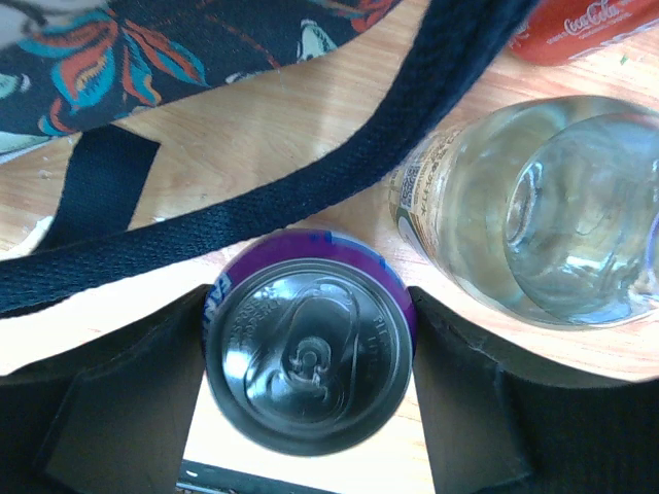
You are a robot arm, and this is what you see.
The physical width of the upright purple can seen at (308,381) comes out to 0.06 m.
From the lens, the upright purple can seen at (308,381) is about 0.11 m away.
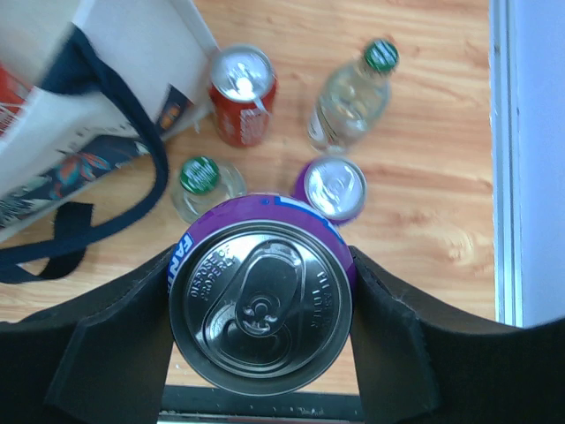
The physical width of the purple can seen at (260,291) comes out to 0.06 m.
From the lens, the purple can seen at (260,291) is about 0.10 m away.
